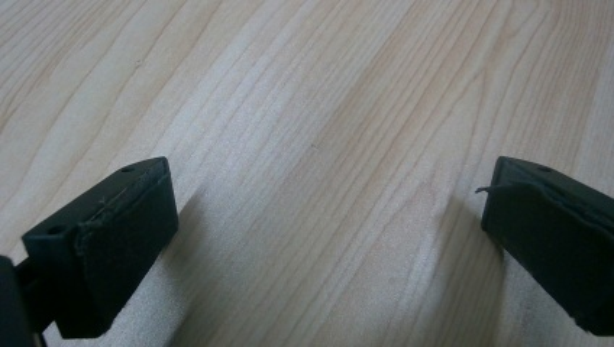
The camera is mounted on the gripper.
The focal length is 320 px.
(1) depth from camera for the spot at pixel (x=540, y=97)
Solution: 11.4cm
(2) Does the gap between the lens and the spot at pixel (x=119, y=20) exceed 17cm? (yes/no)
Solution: no
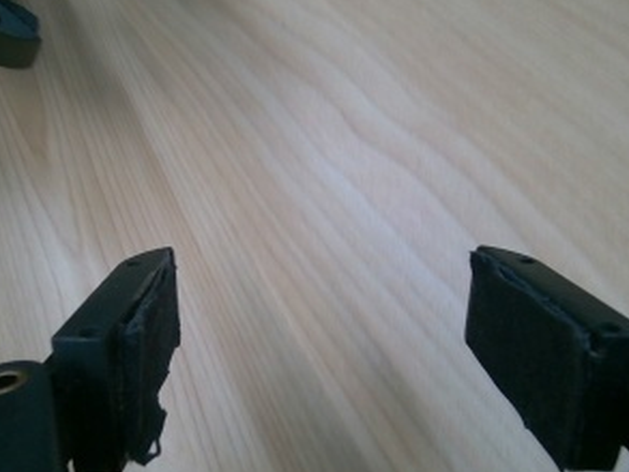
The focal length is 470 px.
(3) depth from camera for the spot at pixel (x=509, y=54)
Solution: 19.1cm
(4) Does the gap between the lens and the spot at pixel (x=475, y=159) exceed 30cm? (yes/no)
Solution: no
